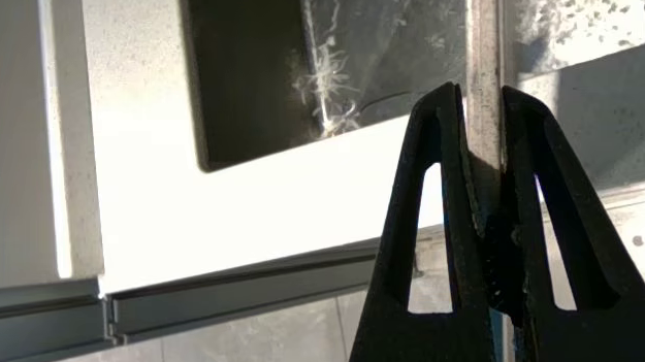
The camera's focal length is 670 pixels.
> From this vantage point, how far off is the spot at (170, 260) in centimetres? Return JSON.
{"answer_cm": 81.6}
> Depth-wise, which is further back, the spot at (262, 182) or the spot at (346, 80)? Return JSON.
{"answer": "spot at (346, 80)"}
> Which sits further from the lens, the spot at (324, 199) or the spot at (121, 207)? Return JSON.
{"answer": "spot at (121, 207)"}
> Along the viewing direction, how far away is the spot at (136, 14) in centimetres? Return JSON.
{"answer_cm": 88.6}
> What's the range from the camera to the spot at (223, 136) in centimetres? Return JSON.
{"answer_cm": 87.4}
